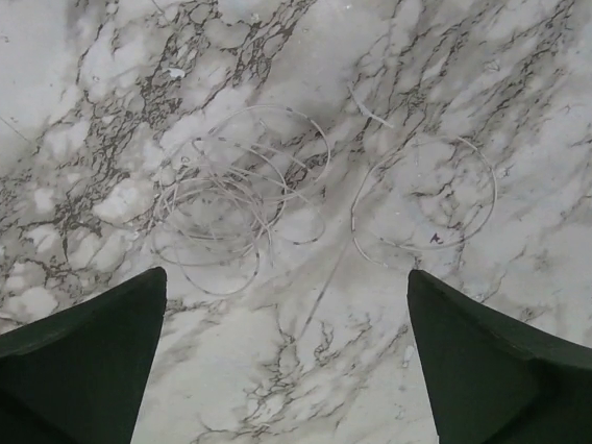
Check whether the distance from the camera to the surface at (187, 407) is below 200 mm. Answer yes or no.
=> no
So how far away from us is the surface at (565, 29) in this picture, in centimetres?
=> 25.2 cm
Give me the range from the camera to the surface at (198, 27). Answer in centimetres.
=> 23.5 cm
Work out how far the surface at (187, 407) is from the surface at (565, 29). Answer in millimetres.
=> 357 mm
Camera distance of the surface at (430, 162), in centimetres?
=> 26.5 cm
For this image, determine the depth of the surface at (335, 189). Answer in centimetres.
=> 26.4 cm
